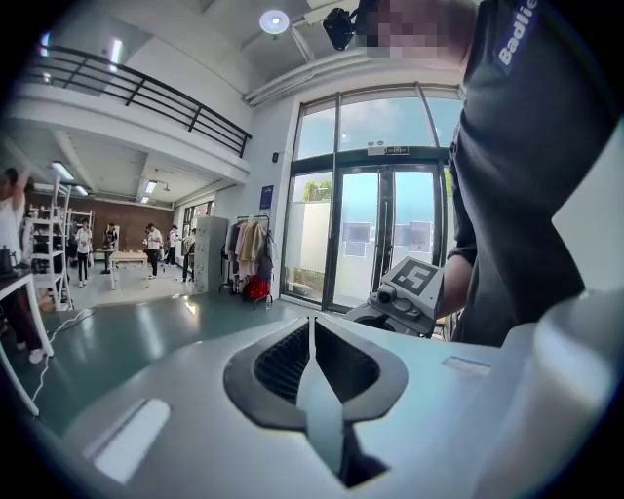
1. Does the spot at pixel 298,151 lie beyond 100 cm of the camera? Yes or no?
Yes.
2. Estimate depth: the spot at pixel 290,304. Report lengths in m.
Around 2.331 m.
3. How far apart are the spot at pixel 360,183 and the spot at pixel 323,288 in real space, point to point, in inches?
Around 65.1 in.
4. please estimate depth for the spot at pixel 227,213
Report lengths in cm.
Around 292.2 cm.
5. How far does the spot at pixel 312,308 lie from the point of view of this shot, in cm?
Around 224.7 cm.
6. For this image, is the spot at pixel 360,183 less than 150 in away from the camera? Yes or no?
Yes.
